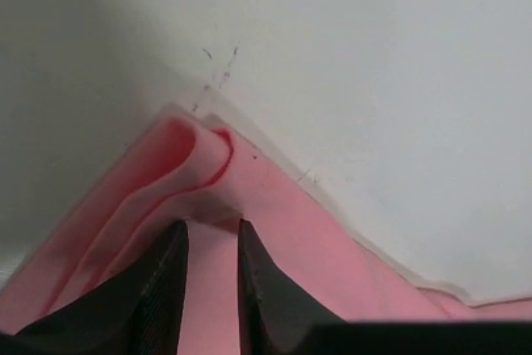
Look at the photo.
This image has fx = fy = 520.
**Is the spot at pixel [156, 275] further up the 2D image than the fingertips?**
no

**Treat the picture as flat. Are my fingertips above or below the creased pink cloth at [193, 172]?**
below

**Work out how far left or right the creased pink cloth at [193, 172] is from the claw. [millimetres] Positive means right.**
-4

